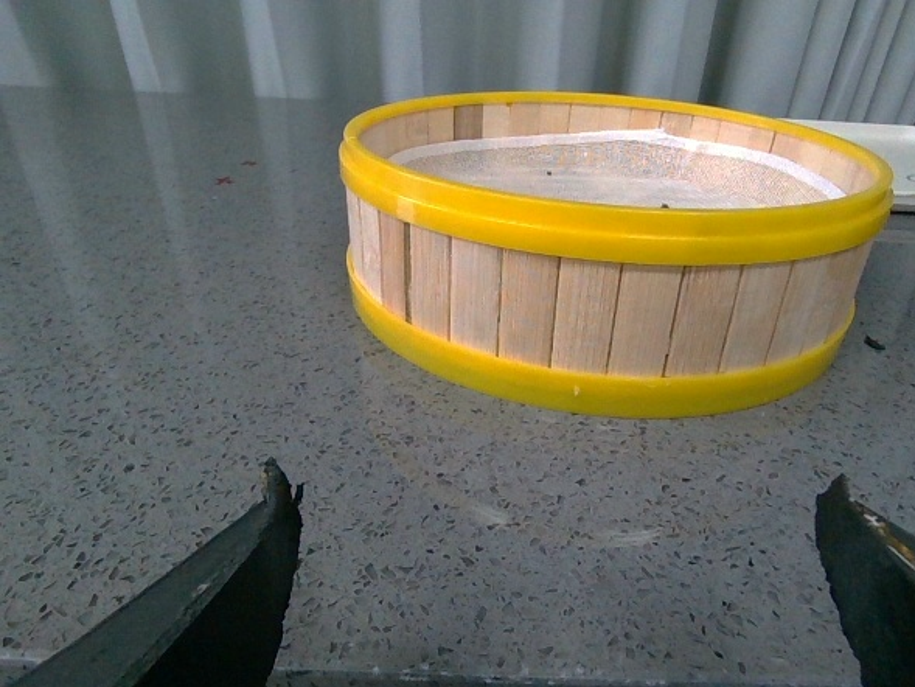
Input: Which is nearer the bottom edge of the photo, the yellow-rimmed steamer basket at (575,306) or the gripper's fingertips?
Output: The gripper's fingertips are nearer the bottom of the photo than the yellow-rimmed steamer basket at (575,306).
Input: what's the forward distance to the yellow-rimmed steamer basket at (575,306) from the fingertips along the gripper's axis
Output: 9.1 cm more.
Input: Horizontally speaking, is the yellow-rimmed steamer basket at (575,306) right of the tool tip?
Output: Yes.
